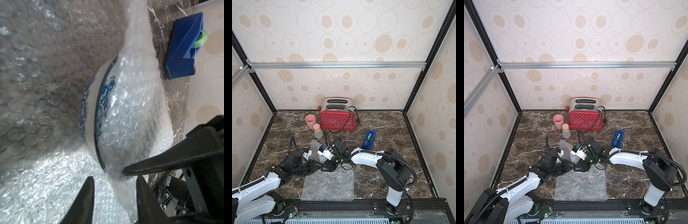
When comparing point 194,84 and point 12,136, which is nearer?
point 12,136

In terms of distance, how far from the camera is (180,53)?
0.984ft

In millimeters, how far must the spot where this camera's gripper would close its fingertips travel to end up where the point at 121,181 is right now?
12

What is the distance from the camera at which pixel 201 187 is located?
0.392ft

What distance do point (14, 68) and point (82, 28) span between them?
0.241 feet

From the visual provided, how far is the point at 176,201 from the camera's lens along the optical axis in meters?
0.41

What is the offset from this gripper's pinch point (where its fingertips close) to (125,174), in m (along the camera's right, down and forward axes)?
(0.009, -0.001, 0.009)

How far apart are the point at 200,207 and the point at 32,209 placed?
0.16m

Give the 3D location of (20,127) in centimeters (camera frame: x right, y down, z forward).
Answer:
(-6.9, 1.1, 9.6)

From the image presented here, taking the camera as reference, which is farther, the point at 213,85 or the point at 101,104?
the point at 213,85

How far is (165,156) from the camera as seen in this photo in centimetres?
10.0

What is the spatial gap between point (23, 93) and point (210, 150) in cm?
14.7

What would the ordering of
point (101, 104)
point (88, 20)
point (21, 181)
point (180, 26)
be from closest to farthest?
point (101, 104)
point (21, 181)
point (88, 20)
point (180, 26)

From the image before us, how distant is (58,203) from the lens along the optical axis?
131 mm

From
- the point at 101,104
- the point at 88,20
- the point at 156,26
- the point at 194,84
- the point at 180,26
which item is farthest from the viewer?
the point at 194,84

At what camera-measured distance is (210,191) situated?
11.5 centimetres

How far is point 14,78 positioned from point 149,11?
25.2cm

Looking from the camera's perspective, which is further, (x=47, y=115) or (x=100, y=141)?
(x=47, y=115)

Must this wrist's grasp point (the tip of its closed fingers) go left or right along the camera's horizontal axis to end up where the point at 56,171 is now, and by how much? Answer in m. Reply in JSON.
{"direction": "left", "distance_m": 0.056}

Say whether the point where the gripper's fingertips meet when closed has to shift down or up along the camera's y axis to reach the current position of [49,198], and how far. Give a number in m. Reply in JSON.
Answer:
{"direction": "down", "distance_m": 0.028}

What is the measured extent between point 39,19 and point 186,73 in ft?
1.07

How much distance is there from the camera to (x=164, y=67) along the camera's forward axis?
1.035 ft

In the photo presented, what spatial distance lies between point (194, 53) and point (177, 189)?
38.8 centimetres

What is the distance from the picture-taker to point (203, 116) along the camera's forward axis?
637 mm

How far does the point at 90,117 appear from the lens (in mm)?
86

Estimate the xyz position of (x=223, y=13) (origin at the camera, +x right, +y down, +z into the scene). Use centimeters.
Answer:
(52.7, -43.6, 57.6)

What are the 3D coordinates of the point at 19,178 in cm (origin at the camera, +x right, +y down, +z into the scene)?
(-7.3, 4.9, 10.1)
